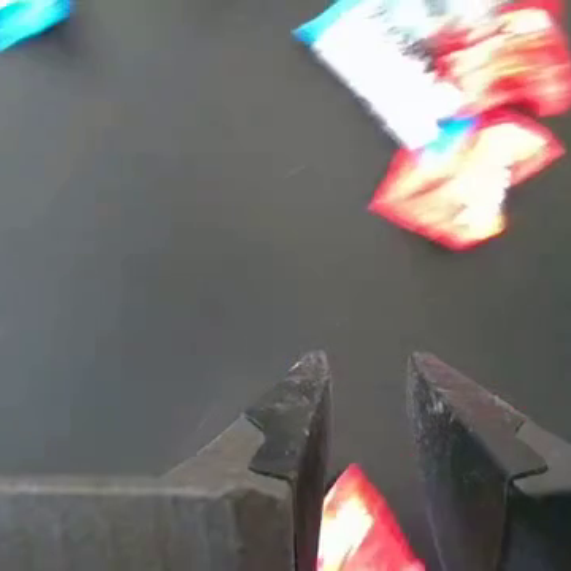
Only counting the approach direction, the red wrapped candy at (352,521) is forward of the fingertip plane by 11.2 cm.
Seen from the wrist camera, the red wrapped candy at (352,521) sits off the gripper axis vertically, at 14.8 cm down.
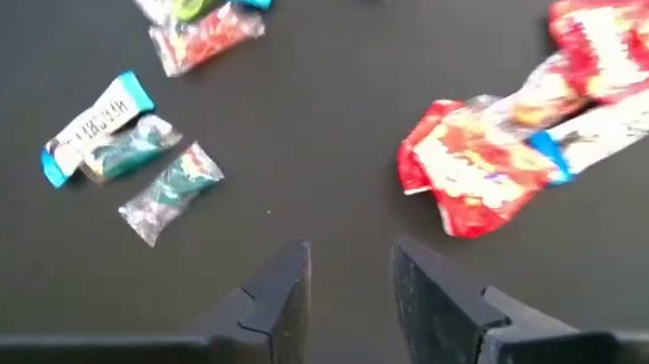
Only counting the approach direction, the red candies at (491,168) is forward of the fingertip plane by 11.8 cm.
